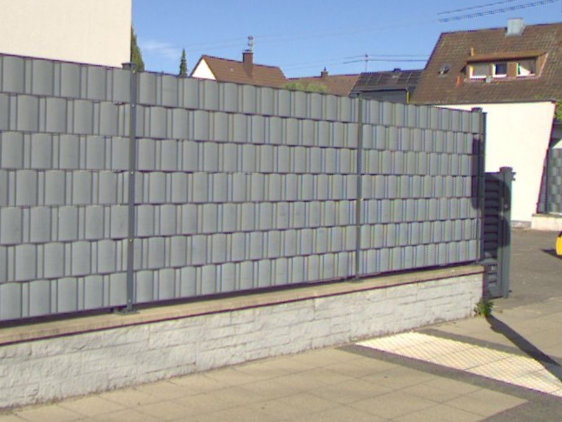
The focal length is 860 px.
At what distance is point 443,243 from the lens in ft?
27.2

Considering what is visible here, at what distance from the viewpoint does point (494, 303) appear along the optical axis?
888cm

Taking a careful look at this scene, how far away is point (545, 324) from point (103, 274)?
4.87 meters

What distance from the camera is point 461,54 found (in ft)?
194

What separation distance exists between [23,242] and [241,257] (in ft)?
6.20

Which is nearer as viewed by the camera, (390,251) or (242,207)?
(242,207)

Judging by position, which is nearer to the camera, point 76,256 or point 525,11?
point 76,256

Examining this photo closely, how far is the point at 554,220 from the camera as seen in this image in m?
20.9

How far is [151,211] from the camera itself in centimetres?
537

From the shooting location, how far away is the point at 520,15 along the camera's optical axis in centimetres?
5866

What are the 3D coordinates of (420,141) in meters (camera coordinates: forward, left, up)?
(7.93, -1.19, 0.59)

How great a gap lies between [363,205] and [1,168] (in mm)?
3492

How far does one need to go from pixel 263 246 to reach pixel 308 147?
864 millimetres

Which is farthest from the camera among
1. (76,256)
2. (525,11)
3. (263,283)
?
(525,11)

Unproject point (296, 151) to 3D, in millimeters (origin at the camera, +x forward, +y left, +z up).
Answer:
(6506, -95, 423)

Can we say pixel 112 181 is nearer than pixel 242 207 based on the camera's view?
Yes

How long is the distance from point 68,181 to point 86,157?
0.61 feet

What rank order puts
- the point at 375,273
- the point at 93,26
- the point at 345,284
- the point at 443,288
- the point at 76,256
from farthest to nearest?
the point at 93,26, the point at 443,288, the point at 375,273, the point at 345,284, the point at 76,256

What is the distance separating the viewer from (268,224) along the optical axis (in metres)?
6.31

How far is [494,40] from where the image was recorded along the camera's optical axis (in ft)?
193

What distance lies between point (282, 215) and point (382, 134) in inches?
58.1

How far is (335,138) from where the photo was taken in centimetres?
695

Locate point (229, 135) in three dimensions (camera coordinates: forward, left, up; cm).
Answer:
(595, 36, 50)
